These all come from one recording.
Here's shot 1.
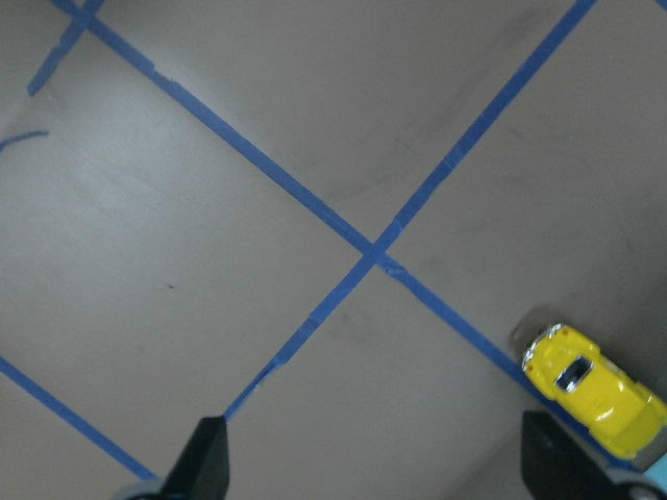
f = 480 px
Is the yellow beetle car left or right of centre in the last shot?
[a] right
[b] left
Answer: a
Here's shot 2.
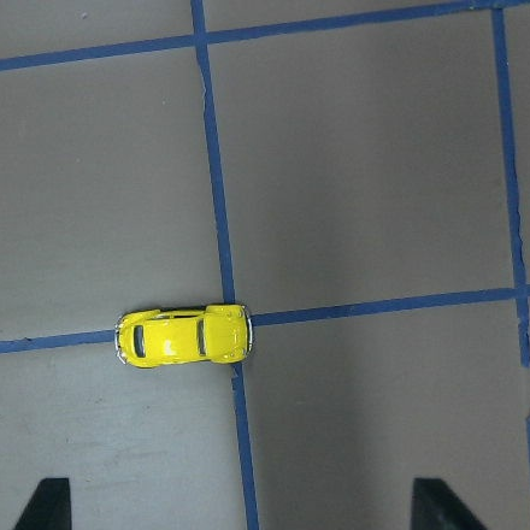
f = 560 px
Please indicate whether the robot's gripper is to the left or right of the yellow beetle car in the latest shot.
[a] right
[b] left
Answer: a
